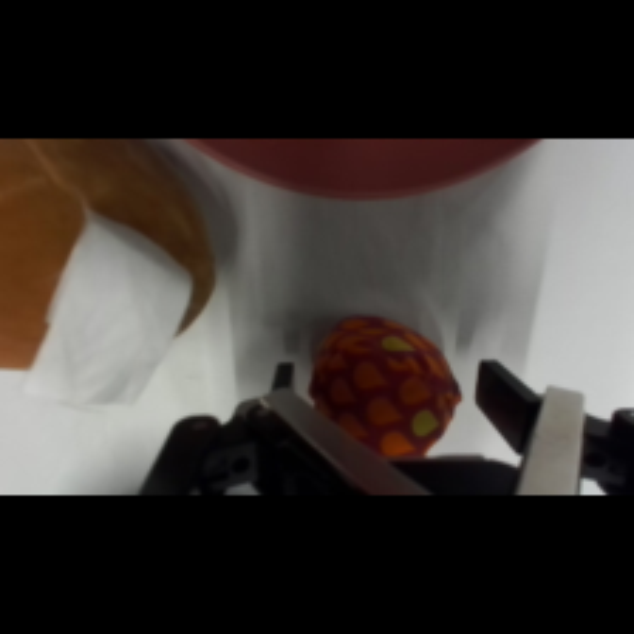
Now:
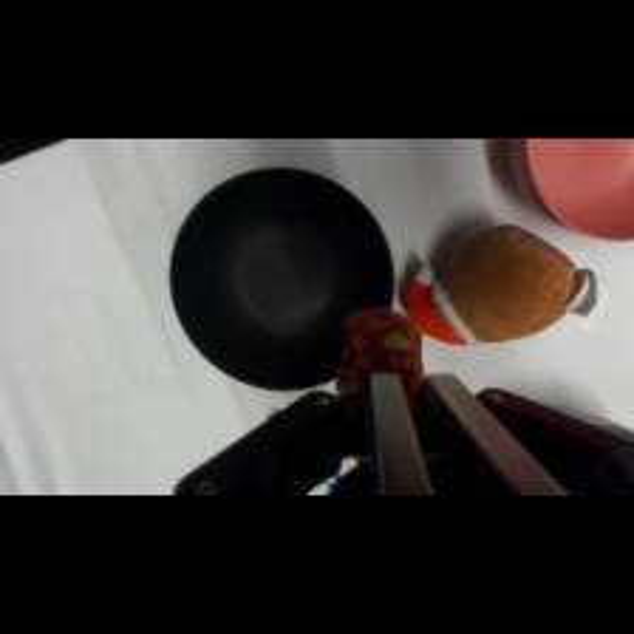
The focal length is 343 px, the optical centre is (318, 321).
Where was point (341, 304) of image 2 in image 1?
out of view
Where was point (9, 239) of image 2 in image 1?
out of view
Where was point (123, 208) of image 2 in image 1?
out of view
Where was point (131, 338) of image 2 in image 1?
out of view
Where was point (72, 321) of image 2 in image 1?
out of view
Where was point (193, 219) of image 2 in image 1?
out of view
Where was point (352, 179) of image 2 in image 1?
out of view
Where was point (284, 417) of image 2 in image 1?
on the gripper
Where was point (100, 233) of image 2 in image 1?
out of view
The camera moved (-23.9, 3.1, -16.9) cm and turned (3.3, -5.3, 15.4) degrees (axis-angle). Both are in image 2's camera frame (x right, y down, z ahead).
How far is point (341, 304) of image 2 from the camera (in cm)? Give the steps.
In image 1: out of view, so can't triangulate
Estimated depth ≈ 32.0 cm
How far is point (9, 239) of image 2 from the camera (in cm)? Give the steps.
In image 1: out of view, so can't triangulate
Estimated depth ≈ 31.1 cm
